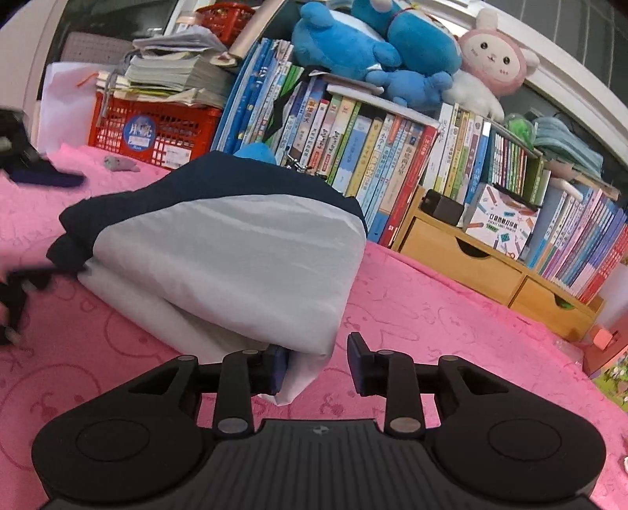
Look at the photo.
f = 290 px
Input: how far apart pixel (85, 348) and pixel (297, 334)
Answer in mm.
Output: 137 mm
Input: how far apart pixel (296, 58) and pixel (393, 255)
Answer in mm.
Output: 390 mm
Input: how far apart pixel (229, 500) and pixel (349, 381)
Answer in mm.
Output: 177 mm
Input: Can you tell me which is farther away, pixel (229, 500) or pixel (495, 245)?
Output: pixel (495, 245)
Input: How far does the camera sit from pixel (349, 381) in mm?
Output: 203 mm
Input: Which one's further back, pixel (393, 255) or pixel (297, 334)?
Output: pixel (393, 255)
